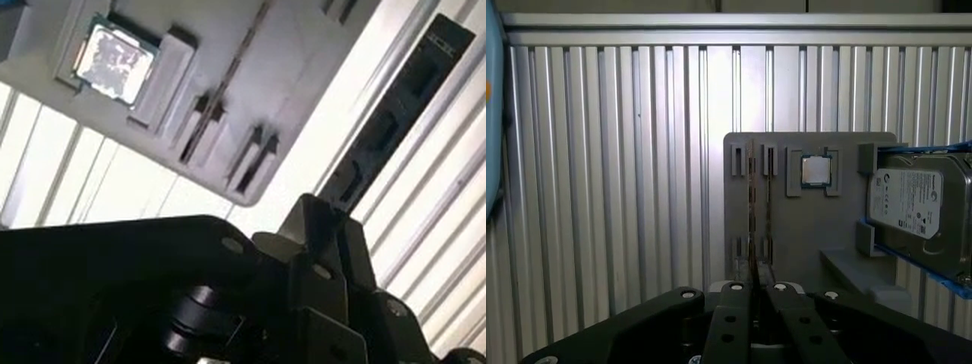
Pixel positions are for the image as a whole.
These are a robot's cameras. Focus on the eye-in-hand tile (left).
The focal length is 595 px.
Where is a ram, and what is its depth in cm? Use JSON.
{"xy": [399, 107], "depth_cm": 13.8}
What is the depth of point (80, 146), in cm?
35.3
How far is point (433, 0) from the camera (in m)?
0.314
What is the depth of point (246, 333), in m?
0.112
